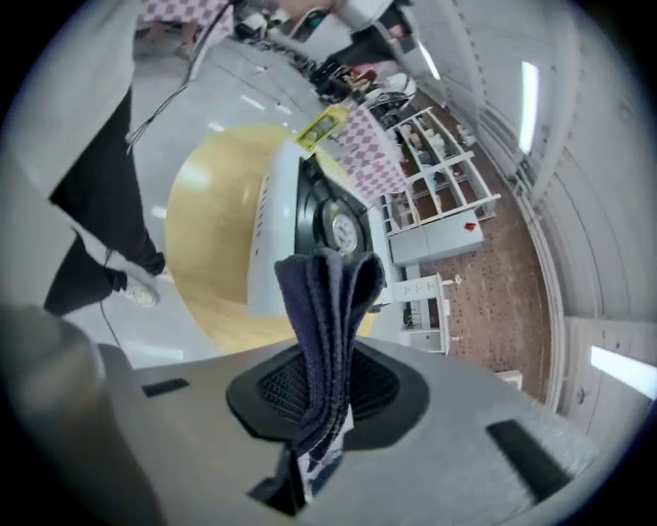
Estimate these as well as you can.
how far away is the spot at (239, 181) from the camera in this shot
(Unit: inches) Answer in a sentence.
The z-distance from the camera to the spot at (239, 181) is 9in.
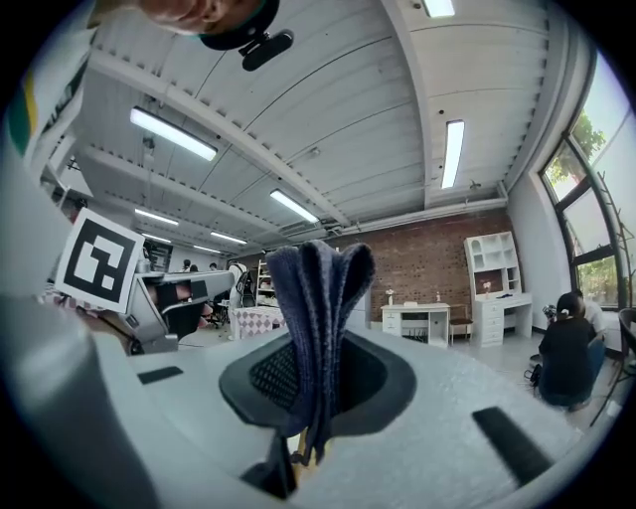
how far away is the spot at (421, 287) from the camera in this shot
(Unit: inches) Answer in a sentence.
The z-distance from the camera to the spot at (421, 287) is 109in.
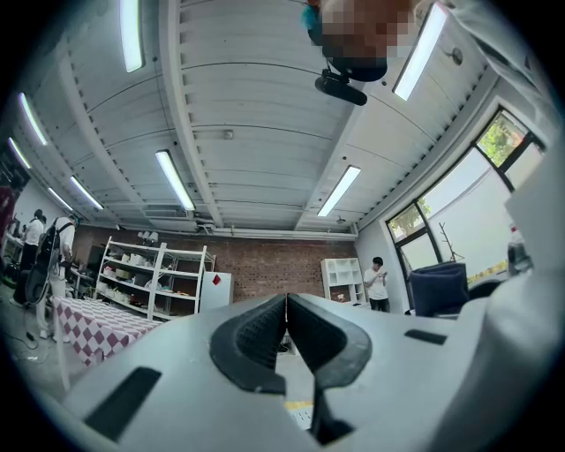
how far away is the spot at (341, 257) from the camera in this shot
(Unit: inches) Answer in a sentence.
The z-distance from the camera to the spot at (341, 257) is 141in.
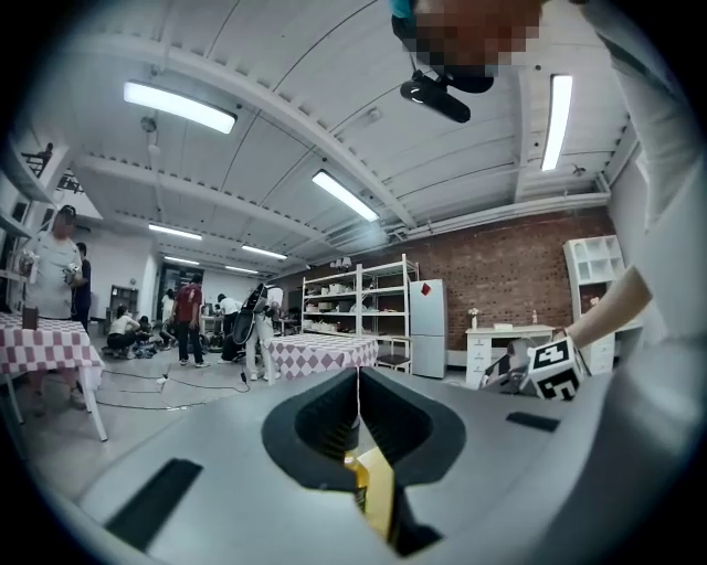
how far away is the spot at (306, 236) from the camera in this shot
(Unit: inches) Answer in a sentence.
The z-distance from the camera to the spot at (306, 236) is 157in.
